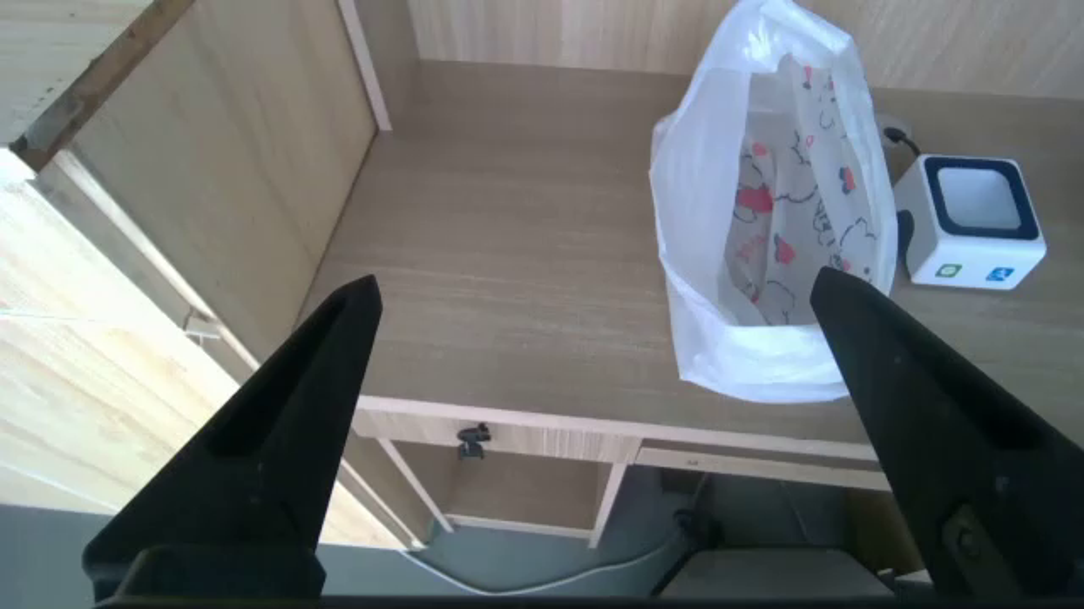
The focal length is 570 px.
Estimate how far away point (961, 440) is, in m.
0.082
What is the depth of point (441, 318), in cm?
49.0
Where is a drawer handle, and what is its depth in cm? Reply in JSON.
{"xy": [471, 437], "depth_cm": 48.3}
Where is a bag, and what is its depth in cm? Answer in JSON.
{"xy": [769, 175], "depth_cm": 56.5}
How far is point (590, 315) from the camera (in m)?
0.491
